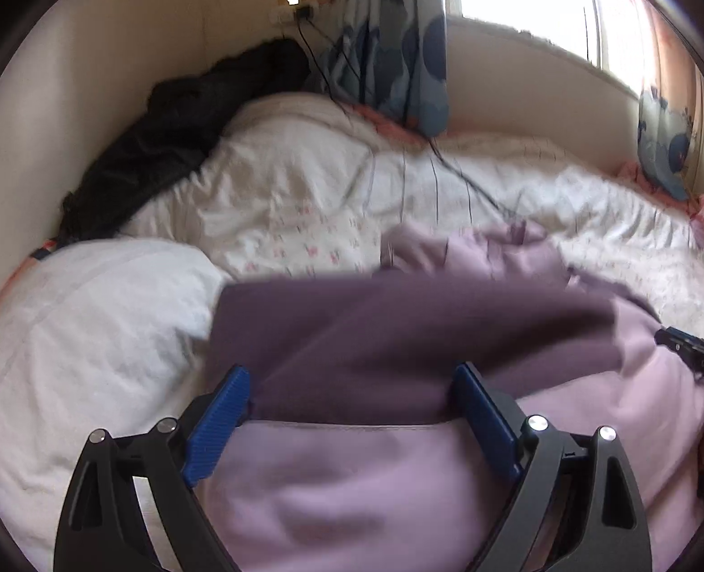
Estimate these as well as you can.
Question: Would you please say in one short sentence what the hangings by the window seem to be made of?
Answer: They seem to be made of patterned cloth.

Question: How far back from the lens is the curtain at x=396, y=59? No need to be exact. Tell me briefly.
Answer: Measured from the camera, the curtain at x=396, y=59 is 510 millimeters away.

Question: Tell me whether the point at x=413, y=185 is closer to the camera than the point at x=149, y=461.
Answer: no

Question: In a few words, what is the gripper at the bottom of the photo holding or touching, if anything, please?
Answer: Purple and pink fabric

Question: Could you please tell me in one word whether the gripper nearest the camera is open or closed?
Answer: Open

